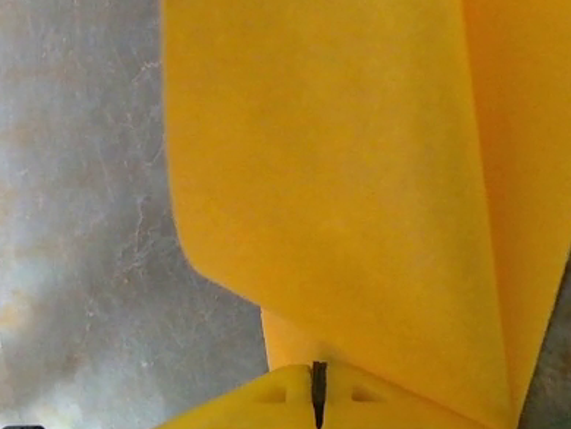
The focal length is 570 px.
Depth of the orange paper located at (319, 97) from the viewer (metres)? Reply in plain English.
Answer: The orange paper located at (319, 97) sits 0.073m from the camera.
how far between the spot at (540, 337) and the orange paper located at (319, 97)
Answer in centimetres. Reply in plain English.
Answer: The Euclidean distance from the spot at (540, 337) to the orange paper located at (319, 97) measures 3.9cm.
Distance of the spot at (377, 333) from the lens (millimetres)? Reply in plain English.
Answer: Relative to the camera, the spot at (377, 333) sits at a depth of 78mm.
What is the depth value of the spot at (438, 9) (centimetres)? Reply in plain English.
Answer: The distance from the camera to the spot at (438, 9) is 5.9cm.
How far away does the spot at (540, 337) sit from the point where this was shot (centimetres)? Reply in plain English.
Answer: Relative to the camera, the spot at (540, 337) sits at a depth of 6.2cm.
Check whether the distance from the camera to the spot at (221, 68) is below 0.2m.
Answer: yes
